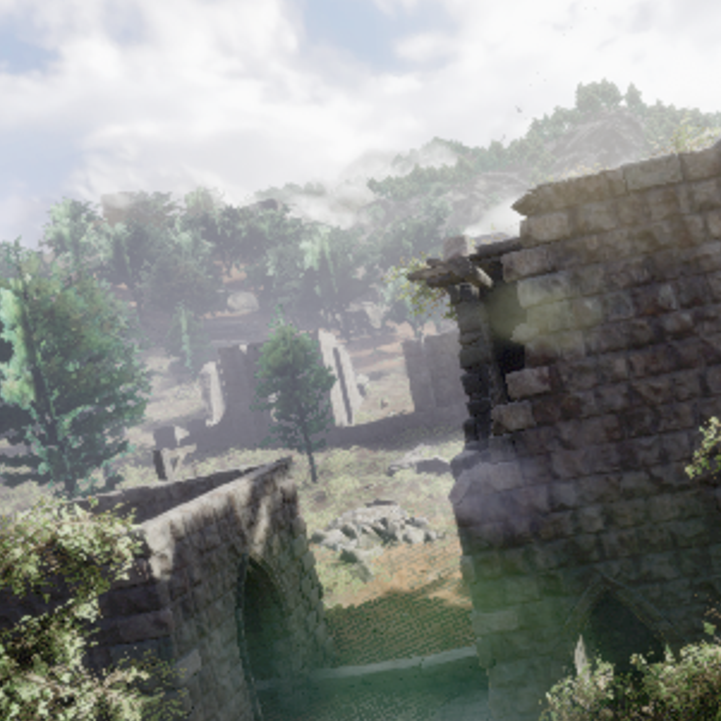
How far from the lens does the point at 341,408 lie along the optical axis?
50818mm

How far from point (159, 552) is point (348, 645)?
760cm

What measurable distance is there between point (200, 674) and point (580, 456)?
7.20m

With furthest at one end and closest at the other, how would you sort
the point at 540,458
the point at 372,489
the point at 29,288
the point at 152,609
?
the point at 372,489, the point at 29,288, the point at 152,609, the point at 540,458

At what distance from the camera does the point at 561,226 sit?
10297mm

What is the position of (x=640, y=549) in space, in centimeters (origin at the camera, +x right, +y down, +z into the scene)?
(397, 270, 1024)

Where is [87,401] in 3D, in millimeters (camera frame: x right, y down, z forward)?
(-9172, 1513, 29085)

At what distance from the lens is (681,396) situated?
998cm

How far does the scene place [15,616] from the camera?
13057 mm

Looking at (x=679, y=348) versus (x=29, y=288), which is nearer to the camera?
(x=679, y=348)

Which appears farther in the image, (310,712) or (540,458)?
(310,712)

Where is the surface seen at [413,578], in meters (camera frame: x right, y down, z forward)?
(1.67, 6.56, 22.81)

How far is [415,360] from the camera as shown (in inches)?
1828

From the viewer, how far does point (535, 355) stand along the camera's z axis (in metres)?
10.5

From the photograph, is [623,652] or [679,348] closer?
[679,348]

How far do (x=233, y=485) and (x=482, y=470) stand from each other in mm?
6291

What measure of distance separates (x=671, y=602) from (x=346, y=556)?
50.2ft

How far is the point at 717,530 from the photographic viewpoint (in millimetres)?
9917

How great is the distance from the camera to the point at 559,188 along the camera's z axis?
10.3 m

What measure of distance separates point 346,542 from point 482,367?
1376cm

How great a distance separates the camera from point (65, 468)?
28942 mm

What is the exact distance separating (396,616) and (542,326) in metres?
12.4

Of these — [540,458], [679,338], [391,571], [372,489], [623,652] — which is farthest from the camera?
[372,489]
